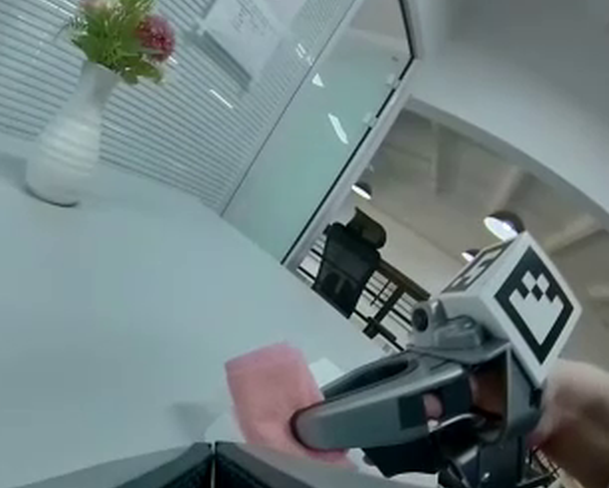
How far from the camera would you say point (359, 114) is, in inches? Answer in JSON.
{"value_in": 83}
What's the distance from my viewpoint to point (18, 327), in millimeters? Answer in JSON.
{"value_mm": 138}
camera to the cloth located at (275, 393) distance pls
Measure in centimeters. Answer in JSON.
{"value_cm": 17}
